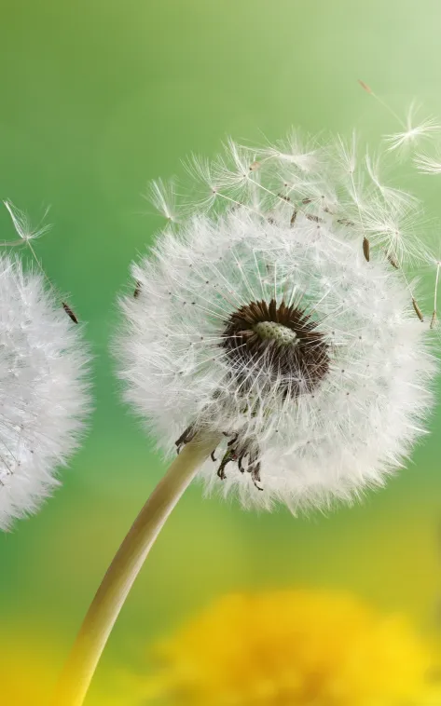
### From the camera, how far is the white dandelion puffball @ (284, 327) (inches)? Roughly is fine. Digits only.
6

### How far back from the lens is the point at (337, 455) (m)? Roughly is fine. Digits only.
0.15

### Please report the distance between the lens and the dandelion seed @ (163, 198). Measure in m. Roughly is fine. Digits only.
0.17

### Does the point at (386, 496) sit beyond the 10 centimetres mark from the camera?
yes

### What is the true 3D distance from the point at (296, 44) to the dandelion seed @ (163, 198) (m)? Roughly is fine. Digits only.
0.05

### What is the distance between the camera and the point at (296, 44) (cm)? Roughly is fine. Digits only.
19

